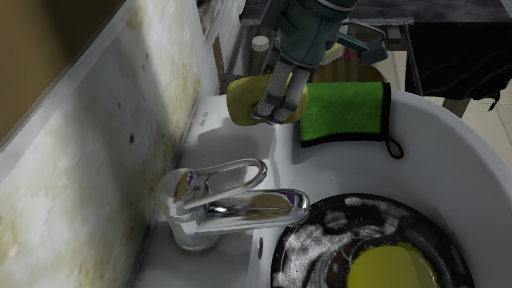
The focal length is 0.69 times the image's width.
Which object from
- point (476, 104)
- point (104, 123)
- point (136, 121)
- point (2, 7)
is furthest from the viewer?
point (476, 104)

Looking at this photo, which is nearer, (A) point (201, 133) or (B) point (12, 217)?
(B) point (12, 217)

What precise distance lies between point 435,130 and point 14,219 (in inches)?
18.80

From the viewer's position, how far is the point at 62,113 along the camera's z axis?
0.253m

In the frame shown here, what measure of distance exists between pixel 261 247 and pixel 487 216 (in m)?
0.265

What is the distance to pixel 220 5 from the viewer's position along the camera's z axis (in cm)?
64.0

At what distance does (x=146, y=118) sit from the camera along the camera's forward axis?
0.381m

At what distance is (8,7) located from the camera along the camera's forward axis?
199 mm

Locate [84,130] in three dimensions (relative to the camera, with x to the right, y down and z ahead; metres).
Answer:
(-0.134, -0.011, 0.279)

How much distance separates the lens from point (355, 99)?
0.514 metres

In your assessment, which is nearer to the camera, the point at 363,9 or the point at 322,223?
the point at 322,223

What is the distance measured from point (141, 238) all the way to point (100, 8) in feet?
0.762

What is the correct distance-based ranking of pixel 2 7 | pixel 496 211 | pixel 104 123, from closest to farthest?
1. pixel 2 7
2. pixel 104 123
3. pixel 496 211

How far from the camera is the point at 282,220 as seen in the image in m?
0.322

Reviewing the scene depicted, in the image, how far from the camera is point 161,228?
0.404 meters

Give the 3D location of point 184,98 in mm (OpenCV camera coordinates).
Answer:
(-98, -62, 488)

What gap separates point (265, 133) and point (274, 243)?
14.6cm

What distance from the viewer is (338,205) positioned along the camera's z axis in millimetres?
496

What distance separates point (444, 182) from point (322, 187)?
17.0cm

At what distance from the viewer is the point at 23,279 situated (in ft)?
0.742

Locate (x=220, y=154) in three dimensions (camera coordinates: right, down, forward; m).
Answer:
(-0.047, 0.014, 0.468)

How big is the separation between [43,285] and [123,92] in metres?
0.171
